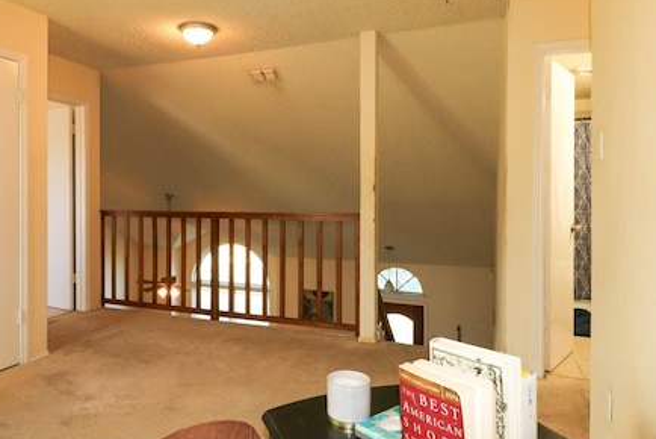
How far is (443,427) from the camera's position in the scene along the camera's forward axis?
92cm

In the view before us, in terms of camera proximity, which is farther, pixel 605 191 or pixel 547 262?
pixel 547 262

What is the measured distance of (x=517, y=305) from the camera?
3231 mm

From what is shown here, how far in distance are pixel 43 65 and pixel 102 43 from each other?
2.45 ft

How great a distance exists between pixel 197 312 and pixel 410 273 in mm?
3807

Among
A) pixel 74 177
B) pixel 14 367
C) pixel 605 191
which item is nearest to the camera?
pixel 605 191

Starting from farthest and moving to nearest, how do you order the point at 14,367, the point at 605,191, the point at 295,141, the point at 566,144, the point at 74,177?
the point at 295,141, the point at 74,177, the point at 566,144, the point at 14,367, the point at 605,191

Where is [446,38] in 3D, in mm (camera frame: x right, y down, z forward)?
(835, -1297, 3844)

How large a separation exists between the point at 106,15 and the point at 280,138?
7.52 ft

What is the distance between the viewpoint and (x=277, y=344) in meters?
3.66

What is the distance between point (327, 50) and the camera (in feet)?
13.4

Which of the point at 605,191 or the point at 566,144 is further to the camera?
the point at 566,144

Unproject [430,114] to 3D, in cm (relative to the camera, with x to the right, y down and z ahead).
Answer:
(88, -92, 465)

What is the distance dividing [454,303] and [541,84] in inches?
170

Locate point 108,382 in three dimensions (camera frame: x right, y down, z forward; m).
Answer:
(-1.26, 0.93, 2.72)

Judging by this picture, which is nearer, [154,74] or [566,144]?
[566,144]

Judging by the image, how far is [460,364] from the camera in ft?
3.16

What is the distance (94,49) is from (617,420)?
13.4 feet

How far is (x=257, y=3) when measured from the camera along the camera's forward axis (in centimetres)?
319

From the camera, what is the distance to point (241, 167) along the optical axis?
5.93 m

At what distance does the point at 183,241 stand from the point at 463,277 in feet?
13.7

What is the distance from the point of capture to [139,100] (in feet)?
16.6

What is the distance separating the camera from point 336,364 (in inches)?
128
